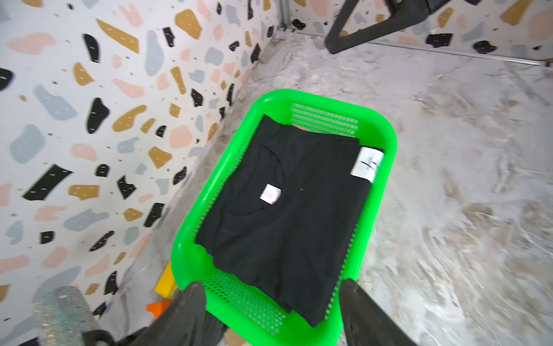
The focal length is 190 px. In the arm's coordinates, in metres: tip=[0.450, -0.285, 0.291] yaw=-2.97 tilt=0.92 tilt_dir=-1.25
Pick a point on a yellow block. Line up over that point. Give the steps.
Yellow block: pixel (166, 286)
Spot straight below the gripper: (301, 278)
Offset right in the image ≈ -0.259 m
Offset up in the image ≈ -0.012 m
Image right, in the arm's axes = (cos(yaw), sin(yaw)) = (cos(-2.97), sin(-2.97)) = (-0.985, -0.171)
Image up, in the arm's axes = (-sin(yaw), cos(yaw)) = (0.171, -0.985)
Move = offset right · image right + offset up · image up = -0.259 · (-0.985, -0.171) + (-0.012) · (0.171, -0.985) = (0.253, 0.056) m
New position = tip + move = (0.450, -0.285) + (0.253, 0.056) = (0.703, -0.229) m
Length of the move = √(0.253² + 0.056²) = 0.259 m
Lined up to begin with (within 0.02 m)? 0.259 ≥ 0.02, so no
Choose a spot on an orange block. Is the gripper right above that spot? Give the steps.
Orange block: pixel (156, 308)
Spot straight below the gripper: (301, 278)
Offset right in the image ≈ -0.269 m
Offset up in the image ≈ -0.045 m
Image right, in the arm's axes = (cos(yaw), sin(yaw)) = (cos(-2.97), sin(-2.97)) = (-0.985, -0.171)
Image up, in the arm's axes = (-sin(yaw), cos(yaw)) = (0.171, -0.985)
Move = offset right · image right + offset up · image up = -0.269 · (-0.985, -0.171) + (-0.045) · (0.171, -0.985) = (0.257, 0.090) m
New position = tip + move = (0.450, -0.285) + (0.257, 0.090) = (0.707, -0.195) m
Length of the move = √(0.257² + 0.090²) = 0.272 m
Lined up (within 0.02 m)? 0.272 ≥ 0.02, so no
